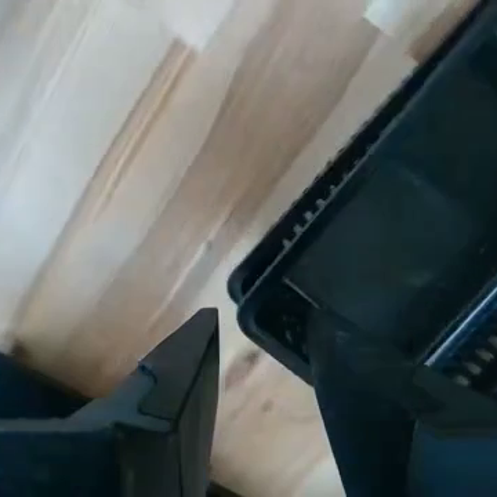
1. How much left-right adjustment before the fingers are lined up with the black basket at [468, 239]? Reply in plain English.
About 9.7 cm right.
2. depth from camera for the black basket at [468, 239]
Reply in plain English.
Approximately 19.9 cm.
